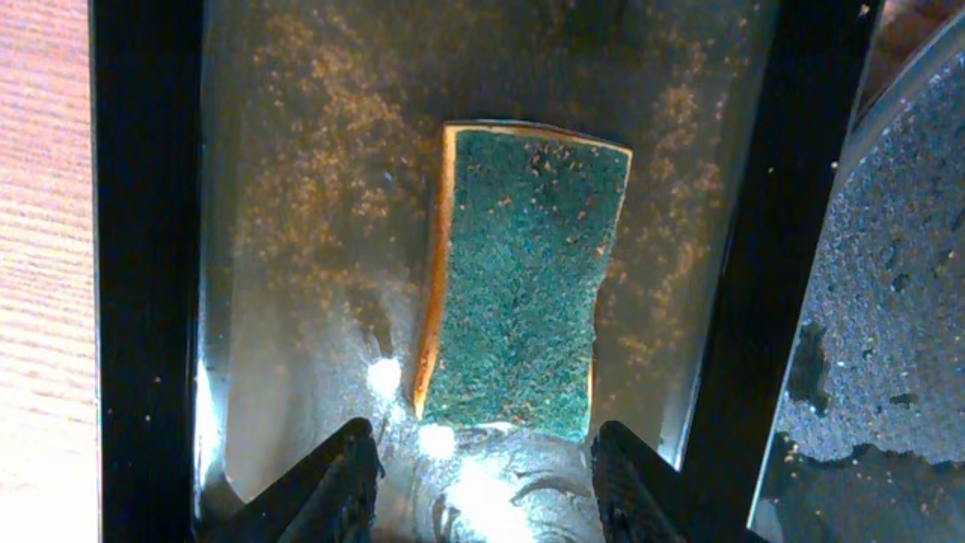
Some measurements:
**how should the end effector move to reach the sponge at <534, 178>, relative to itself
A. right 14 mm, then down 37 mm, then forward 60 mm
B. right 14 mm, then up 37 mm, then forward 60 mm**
B. right 14 mm, then up 37 mm, then forward 60 mm

